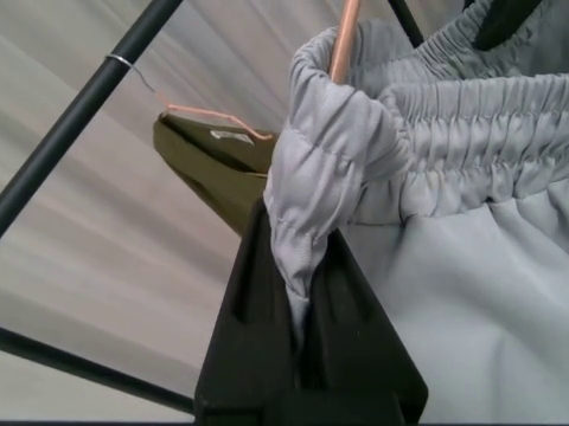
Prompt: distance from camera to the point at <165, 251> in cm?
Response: Around 122.5 centimetres.

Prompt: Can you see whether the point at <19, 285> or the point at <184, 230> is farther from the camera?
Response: The point at <184, 230>.

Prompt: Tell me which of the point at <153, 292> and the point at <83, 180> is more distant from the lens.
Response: The point at <153, 292>.

